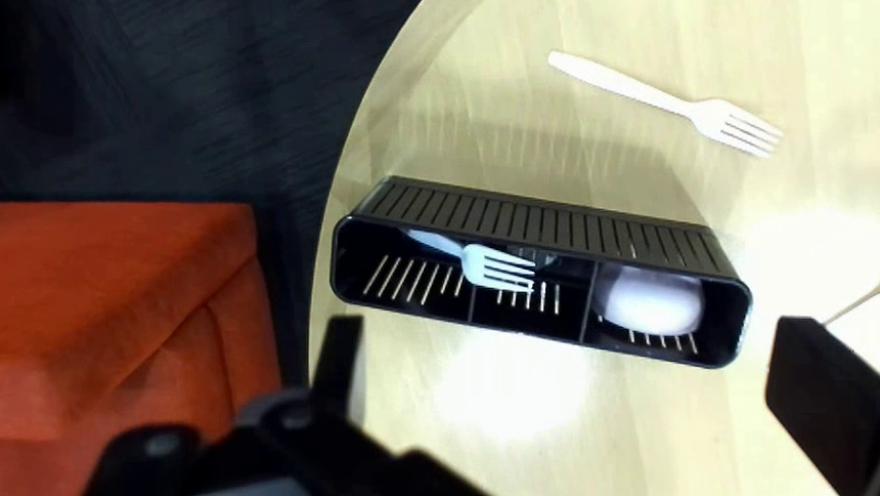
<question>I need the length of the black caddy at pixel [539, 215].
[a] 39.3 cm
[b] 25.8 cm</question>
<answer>[b] 25.8 cm</answer>
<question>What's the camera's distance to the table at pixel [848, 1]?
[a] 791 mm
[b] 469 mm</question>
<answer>[b] 469 mm</answer>
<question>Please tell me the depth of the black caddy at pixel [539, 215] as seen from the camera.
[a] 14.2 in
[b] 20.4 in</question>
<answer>[b] 20.4 in</answer>
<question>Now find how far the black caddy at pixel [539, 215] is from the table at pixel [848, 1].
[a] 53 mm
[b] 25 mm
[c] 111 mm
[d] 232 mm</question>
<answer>[d] 232 mm</answer>
